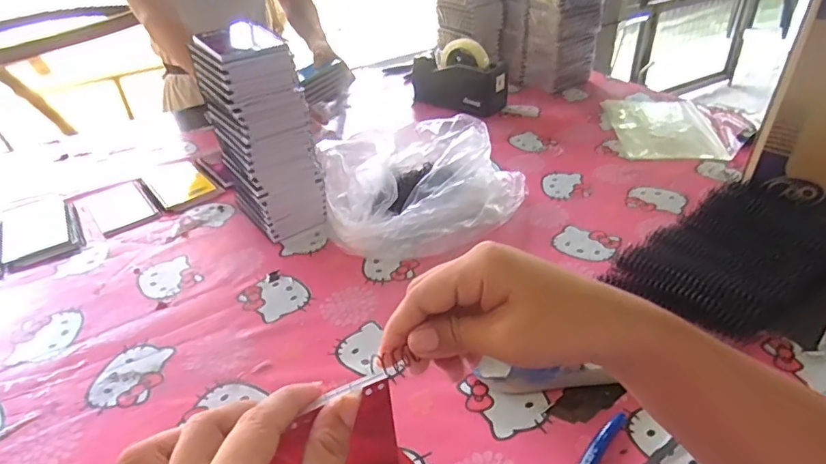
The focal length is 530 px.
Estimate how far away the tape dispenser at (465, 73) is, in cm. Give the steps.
Edges: (410, 77), (507, 77)
Physical size ≈ 20.1 cm
Size in the image = 507 − 410 = 97 px
Distance = focal length × physical size / size in the image = 530 × 20.1 / 97 = 109.8 cm
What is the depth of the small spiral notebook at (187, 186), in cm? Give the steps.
Edges: (141, 178), (224, 191)
Physical size ≈ 13.8 cm
Size in the image = √((224 − 141)² + (191 − 178)²) = 84 px
Distance = focal length × physical size / size in the image = 530 × 13.8 / 84 = 87.1 cm
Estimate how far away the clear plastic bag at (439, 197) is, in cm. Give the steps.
Edges: (326, 213), (525, 177)
Physical size ≈ 30.0 cm
Size in the image = √((525 − 326)² + (213 − 177)²) = 202 px
Distance = focal length × physical size / size in the image = 530 × 30.0 / 202 = 78.7 cm
